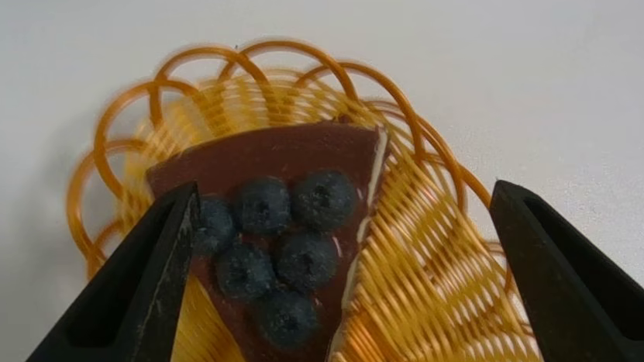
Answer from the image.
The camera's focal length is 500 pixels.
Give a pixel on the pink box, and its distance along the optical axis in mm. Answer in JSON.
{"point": null, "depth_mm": null}
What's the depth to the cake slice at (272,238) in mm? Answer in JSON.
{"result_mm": 136}
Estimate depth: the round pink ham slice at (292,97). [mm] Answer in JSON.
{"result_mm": null}
